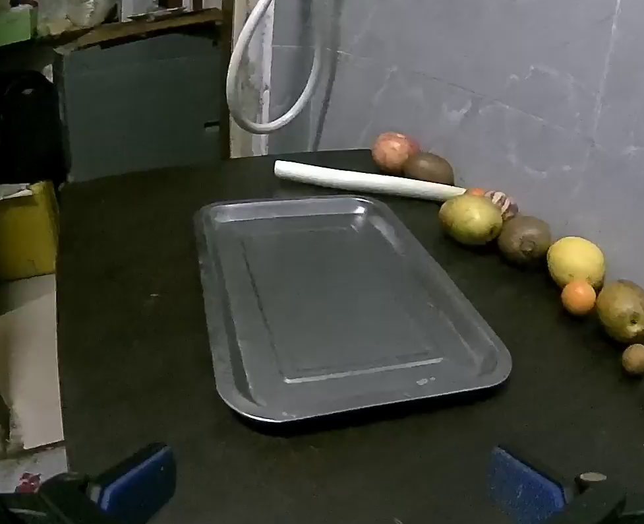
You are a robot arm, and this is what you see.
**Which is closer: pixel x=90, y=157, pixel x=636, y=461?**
pixel x=636, y=461

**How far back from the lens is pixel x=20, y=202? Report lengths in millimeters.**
approximately 1434 mm

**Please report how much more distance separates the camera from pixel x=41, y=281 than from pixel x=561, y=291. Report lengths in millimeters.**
approximately 1162 mm

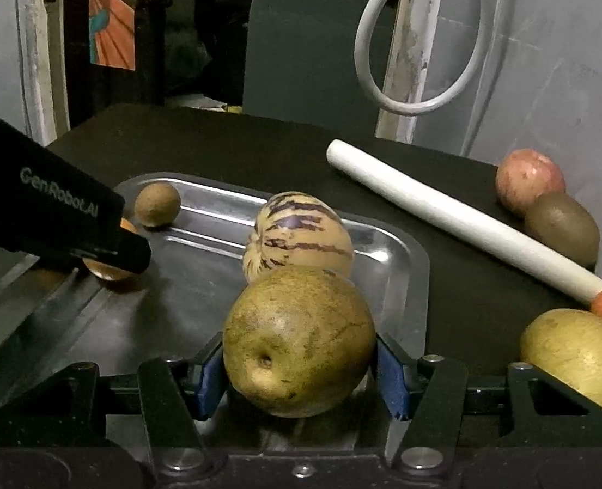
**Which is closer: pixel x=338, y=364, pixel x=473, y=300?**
pixel x=338, y=364

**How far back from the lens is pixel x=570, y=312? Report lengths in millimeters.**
approximately 151 mm

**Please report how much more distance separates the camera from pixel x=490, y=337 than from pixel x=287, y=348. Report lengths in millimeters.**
approximately 87 mm

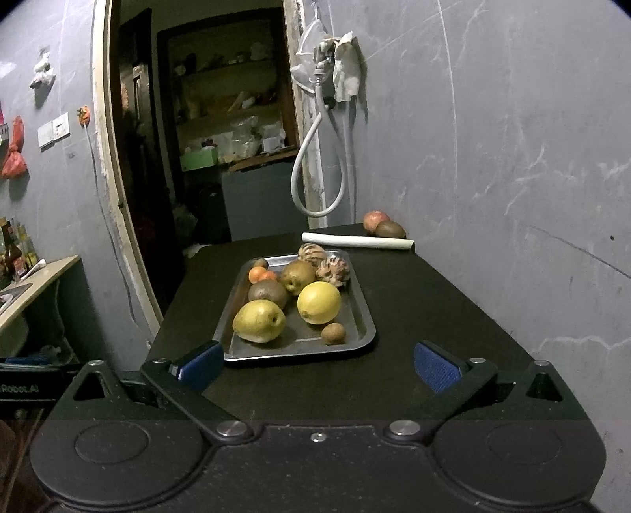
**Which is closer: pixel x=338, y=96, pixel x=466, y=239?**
pixel x=466, y=239

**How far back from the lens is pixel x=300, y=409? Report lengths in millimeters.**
approximately 266 mm

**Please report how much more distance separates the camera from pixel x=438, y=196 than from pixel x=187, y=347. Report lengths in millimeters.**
approximately 84 mm

